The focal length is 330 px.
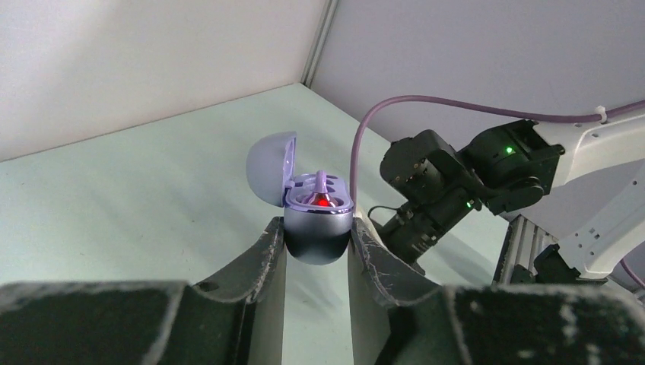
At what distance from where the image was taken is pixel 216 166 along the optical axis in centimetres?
62.2

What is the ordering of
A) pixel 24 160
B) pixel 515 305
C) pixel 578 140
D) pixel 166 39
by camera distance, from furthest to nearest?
pixel 166 39, pixel 24 160, pixel 578 140, pixel 515 305

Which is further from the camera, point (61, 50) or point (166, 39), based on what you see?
point (166, 39)

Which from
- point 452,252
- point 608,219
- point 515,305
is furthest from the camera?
point 452,252

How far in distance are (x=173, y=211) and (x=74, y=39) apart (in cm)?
28.4

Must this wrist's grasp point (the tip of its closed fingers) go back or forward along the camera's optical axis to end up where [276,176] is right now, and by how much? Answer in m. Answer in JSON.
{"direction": "back", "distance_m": 0.029}

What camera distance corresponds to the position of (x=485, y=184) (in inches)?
13.54

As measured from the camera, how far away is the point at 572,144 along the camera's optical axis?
324mm

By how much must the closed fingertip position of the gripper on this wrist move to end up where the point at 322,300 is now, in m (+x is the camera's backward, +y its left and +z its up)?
(-0.337, 0.001, -0.156)

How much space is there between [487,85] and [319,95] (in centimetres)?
49.7

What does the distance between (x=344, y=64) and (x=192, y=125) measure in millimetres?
492

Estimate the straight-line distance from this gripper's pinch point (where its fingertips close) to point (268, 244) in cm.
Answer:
4.5

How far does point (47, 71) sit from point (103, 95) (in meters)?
0.09

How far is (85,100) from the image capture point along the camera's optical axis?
1.741ft

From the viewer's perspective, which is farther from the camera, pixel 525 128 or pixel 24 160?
pixel 24 160

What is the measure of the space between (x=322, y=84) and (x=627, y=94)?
73.4 centimetres

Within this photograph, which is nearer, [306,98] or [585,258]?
[585,258]

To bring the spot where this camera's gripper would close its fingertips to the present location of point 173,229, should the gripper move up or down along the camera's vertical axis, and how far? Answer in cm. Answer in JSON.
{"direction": "down", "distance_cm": 5.1}

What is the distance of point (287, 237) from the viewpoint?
12.5 centimetres

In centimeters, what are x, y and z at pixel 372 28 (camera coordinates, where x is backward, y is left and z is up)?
(-87.7, -12.8, 41.5)

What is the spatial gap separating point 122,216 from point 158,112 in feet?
0.87

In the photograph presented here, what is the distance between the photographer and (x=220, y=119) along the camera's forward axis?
28.97 inches

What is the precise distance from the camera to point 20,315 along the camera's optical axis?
3.2 cm

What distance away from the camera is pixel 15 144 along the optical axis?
487 millimetres

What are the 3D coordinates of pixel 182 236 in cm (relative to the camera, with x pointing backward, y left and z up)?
(-48.7, 21.2, -8.1)

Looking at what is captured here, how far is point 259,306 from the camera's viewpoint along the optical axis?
6.5cm

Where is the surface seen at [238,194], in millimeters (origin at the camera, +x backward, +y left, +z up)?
(-588, 155, -21)
